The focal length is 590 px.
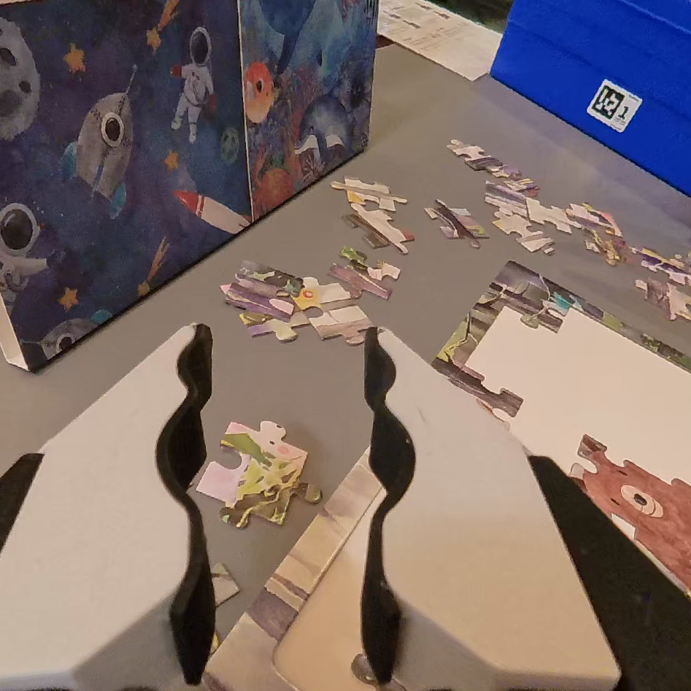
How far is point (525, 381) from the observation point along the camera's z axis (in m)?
0.29

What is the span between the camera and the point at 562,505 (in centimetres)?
8.6

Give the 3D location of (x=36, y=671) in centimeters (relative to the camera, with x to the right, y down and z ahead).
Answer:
(-3.3, 3.5, 5.8)

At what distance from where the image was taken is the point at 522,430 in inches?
10.48

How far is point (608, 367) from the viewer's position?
324mm

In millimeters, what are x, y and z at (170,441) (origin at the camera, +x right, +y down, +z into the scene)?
(-29, 16, 94)

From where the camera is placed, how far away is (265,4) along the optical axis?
0.28 m

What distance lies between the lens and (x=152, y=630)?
6.4cm

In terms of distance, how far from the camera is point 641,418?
0.30 metres

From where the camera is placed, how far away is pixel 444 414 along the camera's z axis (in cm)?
10.5

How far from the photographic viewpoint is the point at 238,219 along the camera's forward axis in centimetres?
30.3

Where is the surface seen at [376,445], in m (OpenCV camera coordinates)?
(0.006, 0.019, 0.110)

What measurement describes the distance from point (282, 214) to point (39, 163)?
0.535 feet
